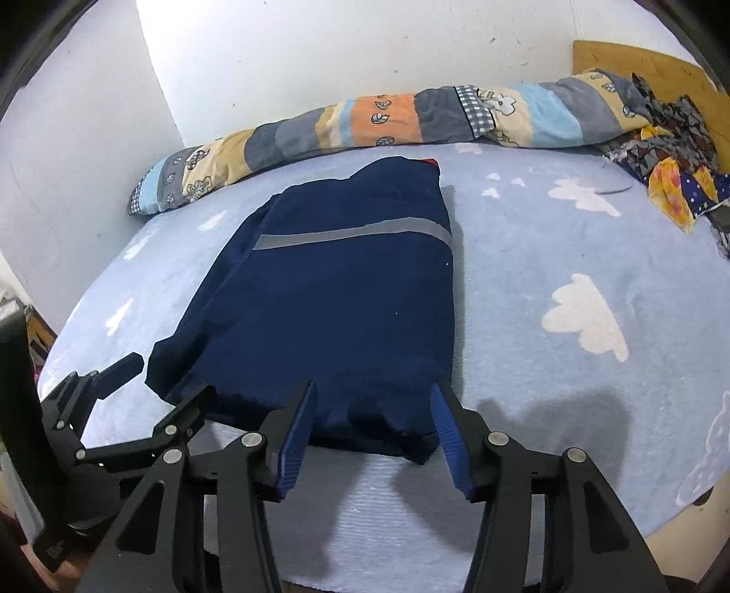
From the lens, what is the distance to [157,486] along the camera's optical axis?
0.05 metres

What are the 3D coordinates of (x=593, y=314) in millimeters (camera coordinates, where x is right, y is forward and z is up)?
(202, 194, -1)

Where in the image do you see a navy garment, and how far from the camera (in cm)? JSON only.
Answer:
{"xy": [342, 292], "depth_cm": 21.4}

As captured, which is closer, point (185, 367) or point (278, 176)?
point (185, 367)

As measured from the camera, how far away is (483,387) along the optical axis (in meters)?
0.18

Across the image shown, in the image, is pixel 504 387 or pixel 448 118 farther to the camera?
pixel 448 118

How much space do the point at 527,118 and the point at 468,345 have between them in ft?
1.98

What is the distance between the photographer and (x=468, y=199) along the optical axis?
36.2 centimetres

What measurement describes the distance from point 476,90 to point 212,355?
2.480 ft

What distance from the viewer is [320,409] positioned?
157 millimetres

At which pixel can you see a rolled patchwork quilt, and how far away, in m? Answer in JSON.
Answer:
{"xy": [365, 122], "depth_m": 0.563}

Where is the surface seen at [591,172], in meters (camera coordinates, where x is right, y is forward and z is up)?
(0.450, 0.379, 0.285)

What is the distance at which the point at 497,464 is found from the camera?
0.212ft

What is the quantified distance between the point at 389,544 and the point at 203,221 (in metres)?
0.69

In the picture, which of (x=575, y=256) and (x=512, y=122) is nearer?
(x=575, y=256)

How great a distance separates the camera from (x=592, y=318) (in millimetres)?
191

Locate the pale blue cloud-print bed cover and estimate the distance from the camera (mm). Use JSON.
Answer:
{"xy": [547, 255], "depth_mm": 254}

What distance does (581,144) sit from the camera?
42.9 cm

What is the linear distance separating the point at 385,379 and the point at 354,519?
99 millimetres

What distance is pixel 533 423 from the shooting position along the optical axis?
0.510 feet
